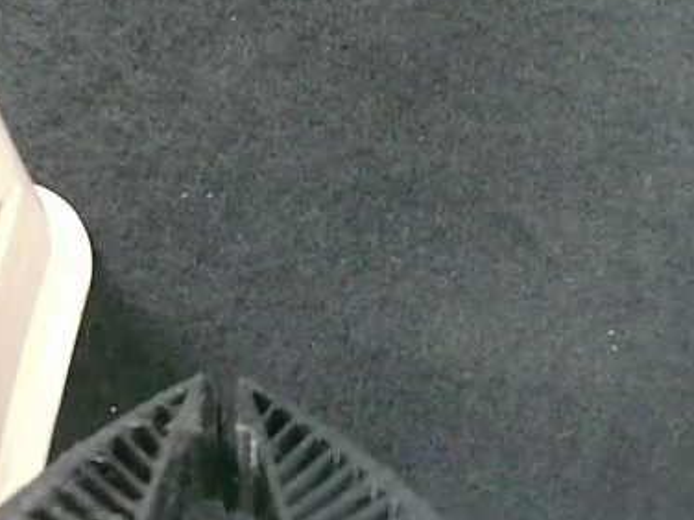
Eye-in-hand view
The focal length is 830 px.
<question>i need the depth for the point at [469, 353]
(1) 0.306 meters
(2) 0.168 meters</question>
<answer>(2)</answer>
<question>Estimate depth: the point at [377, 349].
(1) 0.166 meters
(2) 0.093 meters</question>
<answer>(1)</answer>
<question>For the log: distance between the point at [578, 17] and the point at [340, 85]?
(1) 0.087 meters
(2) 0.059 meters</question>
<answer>(2)</answer>
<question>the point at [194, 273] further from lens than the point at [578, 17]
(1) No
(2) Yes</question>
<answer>(1)</answer>
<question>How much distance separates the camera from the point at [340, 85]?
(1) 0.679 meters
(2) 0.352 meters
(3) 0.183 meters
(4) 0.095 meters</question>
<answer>(3)</answer>
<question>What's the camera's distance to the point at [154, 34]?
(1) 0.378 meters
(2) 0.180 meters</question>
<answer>(2)</answer>
